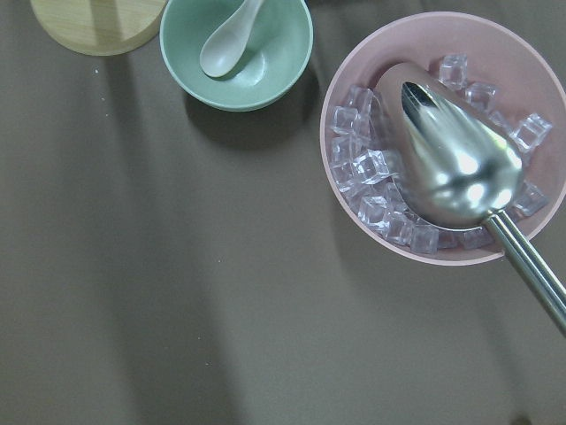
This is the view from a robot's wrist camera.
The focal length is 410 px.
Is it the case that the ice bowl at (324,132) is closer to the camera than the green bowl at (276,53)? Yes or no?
Yes
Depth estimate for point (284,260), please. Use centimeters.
It's roughly 39.8 cm from the lens.
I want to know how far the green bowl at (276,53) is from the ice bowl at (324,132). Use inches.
About 5.6 in apart.
